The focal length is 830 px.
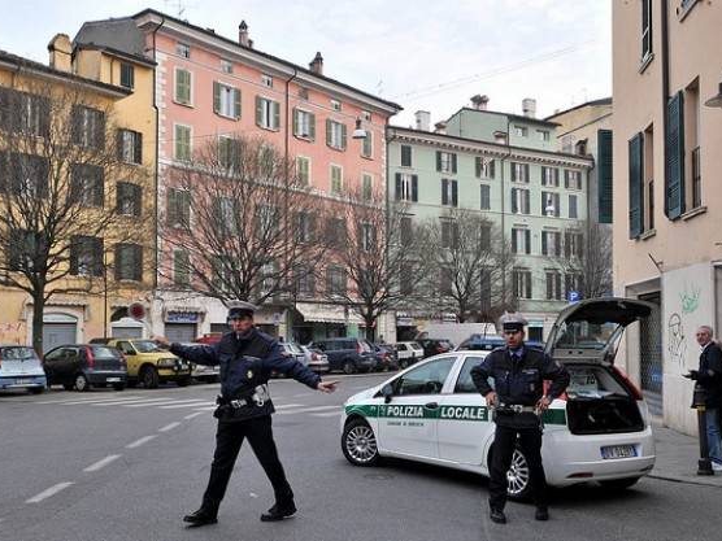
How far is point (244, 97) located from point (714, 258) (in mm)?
36362

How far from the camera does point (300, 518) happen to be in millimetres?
6997

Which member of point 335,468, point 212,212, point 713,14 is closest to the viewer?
point 335,468

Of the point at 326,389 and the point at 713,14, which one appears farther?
the point at 713,14

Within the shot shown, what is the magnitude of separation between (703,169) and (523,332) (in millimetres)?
7257

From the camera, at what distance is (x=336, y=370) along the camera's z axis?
39644 millimetres

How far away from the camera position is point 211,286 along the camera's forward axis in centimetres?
3650

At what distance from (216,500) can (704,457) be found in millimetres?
5973

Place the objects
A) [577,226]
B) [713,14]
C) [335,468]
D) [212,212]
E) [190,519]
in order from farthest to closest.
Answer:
1. [577,226]
2. [212,212]
3. [713,14]
4. [335,468]
5. [190,519]

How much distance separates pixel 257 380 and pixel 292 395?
55.8 feet

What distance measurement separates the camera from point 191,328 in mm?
41695

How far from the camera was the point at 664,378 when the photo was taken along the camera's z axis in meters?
14.3

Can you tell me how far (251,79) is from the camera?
46.0 meters

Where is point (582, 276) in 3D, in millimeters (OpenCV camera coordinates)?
(14020, 411, 52486)

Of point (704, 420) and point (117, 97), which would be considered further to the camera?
point (117, 97)

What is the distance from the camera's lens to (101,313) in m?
37.6

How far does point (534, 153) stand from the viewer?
6545cm

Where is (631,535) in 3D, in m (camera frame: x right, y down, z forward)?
(2.18, 2.13, 6.68)

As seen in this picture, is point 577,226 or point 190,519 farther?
point 577,226

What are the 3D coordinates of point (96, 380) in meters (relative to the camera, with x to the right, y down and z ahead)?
(-7.99, 3.34, 24.84)

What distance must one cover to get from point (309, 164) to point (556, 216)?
1044 inches

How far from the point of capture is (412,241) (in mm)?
48016

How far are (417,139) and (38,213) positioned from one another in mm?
35664
